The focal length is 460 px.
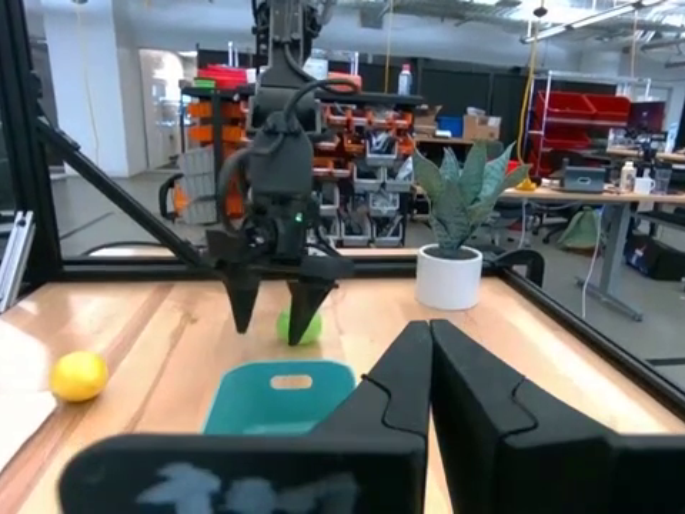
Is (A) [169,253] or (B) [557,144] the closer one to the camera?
(A) [169,253]

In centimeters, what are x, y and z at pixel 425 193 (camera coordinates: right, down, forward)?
(11.8, -8.9, 63.8)

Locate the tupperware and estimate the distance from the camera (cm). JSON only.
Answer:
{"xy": [280, 396], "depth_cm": 39.3}

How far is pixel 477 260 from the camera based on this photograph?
2.091ft

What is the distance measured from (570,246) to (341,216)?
8.067 feet

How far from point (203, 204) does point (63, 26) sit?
2742 mm

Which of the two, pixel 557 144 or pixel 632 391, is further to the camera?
pixel 557 144

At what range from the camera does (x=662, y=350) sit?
7.402 ft

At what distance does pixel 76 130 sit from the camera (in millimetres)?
4178

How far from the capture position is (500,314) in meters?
0.63

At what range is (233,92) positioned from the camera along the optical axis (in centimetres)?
229.7

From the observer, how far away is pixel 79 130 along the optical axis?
165.12 inches

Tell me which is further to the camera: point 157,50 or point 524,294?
point 157,50

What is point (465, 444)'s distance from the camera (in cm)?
7.2

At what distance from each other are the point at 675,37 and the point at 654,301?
9.989 feet

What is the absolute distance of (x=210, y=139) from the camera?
247.2 centimetres

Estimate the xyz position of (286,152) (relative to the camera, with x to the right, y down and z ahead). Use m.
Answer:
(-0.052, -0.099, 0.440)

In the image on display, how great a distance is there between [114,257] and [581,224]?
3630 millimetres
